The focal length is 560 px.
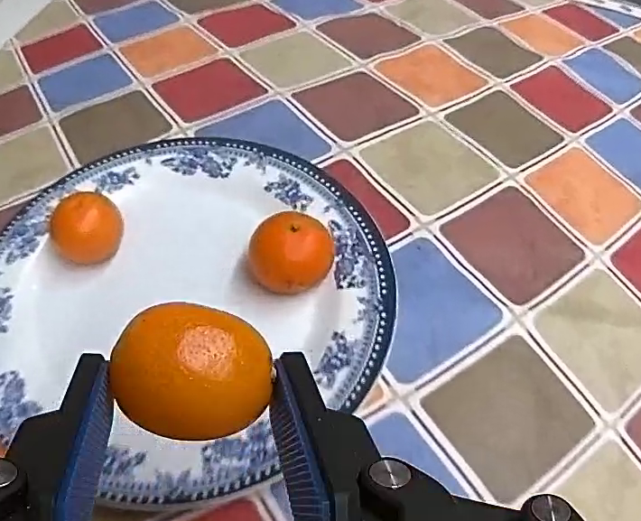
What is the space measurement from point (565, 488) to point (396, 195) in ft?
0.618

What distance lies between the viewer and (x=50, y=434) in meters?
0.079

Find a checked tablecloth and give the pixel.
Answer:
(589, 183)

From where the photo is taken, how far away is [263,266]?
0.263m

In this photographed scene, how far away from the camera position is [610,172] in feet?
1.147

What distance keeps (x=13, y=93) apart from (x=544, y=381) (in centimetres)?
43.7

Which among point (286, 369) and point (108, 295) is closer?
point (286, 369)

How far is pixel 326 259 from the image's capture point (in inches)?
10.47

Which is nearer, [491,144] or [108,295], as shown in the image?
[108,295]

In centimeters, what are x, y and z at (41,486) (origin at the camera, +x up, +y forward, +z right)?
(-3.3, 6.7, -3.8)

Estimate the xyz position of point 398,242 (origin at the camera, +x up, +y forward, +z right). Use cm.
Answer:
(0.9, 30.4, 4.3)

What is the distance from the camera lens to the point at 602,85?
41.8 centimetres

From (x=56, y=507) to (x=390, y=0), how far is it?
52.2 centimetres

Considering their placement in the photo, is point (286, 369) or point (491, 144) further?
point (491, 144)

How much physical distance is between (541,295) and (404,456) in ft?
0.384

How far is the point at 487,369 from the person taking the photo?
0.845ft

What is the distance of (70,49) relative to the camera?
1.435 ft

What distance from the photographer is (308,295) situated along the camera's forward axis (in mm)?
276
